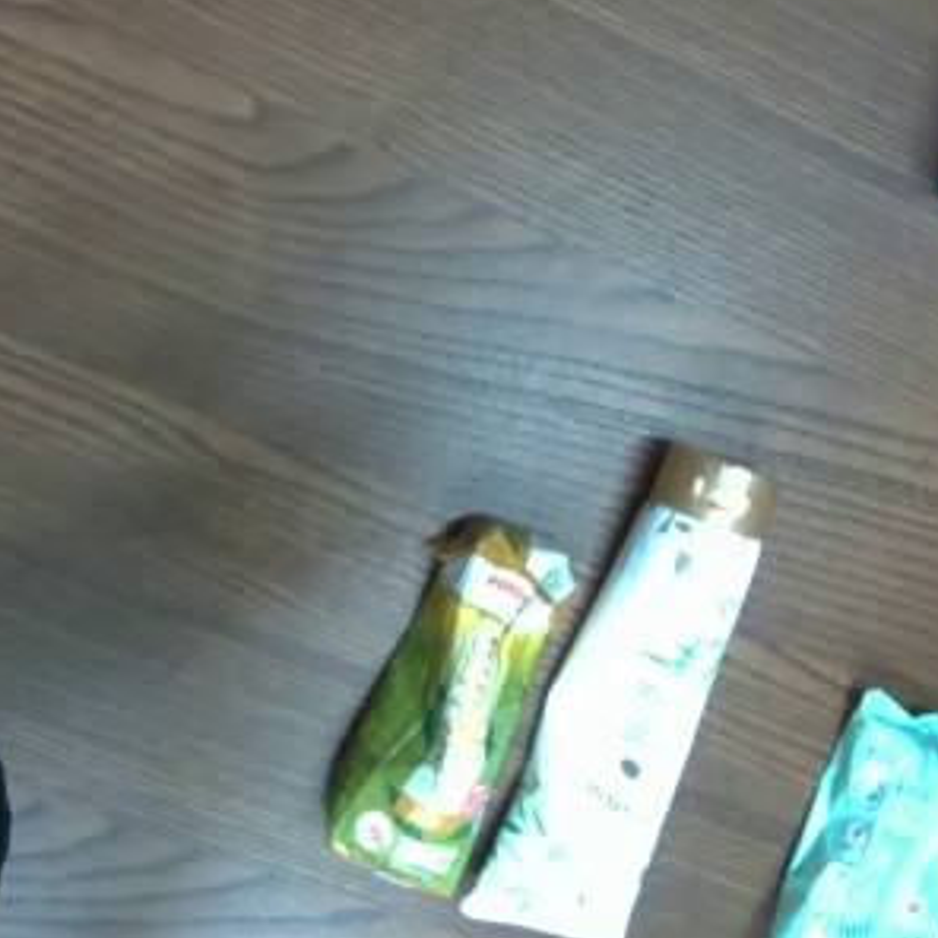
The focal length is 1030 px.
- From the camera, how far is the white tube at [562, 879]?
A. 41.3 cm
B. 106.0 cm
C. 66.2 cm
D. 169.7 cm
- A
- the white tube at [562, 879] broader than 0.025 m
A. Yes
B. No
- A
